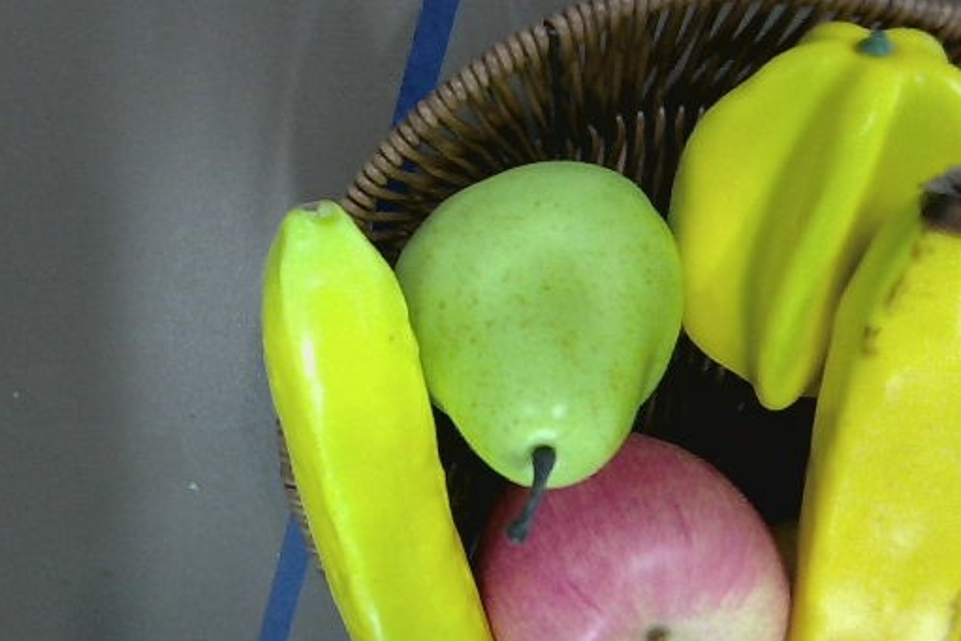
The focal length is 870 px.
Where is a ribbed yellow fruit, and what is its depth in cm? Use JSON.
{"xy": [802, 211], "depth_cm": 18.6}
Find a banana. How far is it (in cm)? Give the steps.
Position in the image: (360, 474)
Endpoints: (295, 497), (438, 455)
Size in the image = sqrt((438 - 295)^2 + (497 - 455)^2) = 149 px
True size ≈ 3.6 cm
Depth = focal length * true size / size in the image = 870 * 3.6 / 149 = 21.0 cm
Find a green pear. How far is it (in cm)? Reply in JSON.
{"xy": [538, 314], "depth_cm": 18.9}
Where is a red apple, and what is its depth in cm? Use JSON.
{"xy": [642, 585], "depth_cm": 20.9}
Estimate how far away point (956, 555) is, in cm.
18.6
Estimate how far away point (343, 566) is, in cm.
20.8
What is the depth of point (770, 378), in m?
0.209
